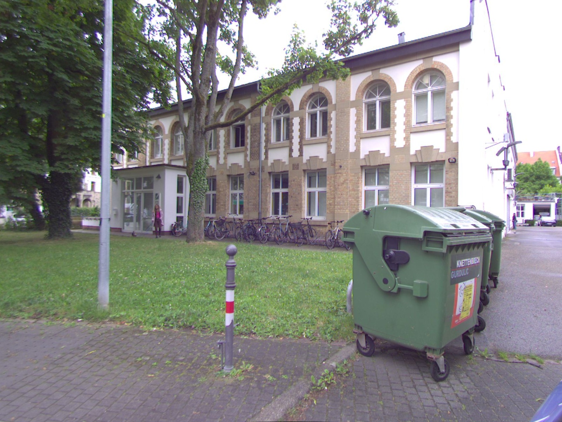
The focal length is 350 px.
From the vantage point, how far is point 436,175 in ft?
44.4

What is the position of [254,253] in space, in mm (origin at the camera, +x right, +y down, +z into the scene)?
(-724, 1123, 9584)

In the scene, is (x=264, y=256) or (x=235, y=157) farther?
(x=235, y=157)

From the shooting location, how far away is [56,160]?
14.9m

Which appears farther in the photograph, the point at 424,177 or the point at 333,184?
the point at 333,184

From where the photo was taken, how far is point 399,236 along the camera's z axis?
2.97 metres

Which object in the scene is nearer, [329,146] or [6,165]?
[6,165]

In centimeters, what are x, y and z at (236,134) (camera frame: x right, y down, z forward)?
(-305, -508, 2400)

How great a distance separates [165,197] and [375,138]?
38.0 ft

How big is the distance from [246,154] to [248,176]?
3.75 feet

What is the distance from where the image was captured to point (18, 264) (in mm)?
7178

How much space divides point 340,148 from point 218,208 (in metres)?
7.96

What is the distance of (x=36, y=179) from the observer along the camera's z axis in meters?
14.6

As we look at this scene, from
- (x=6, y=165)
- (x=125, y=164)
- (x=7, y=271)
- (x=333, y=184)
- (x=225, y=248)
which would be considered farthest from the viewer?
(x=125, y=164)

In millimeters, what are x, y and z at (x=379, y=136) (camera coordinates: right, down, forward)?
(4091, -2958, 14224)

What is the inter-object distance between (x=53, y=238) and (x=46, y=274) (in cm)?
939

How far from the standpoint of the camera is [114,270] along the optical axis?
686 cm

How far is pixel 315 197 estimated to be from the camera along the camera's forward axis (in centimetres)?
1627

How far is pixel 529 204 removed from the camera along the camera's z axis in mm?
56540

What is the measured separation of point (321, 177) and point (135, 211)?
38.2ft

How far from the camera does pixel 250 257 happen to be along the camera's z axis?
8.92 m

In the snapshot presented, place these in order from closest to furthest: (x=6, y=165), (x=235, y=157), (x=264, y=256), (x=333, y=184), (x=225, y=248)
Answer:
(x=264, y=256), (x=225, y=248), (x=6, y=165), (x=333, y=184), (x=235, y=157)

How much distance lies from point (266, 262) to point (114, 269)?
3.15m
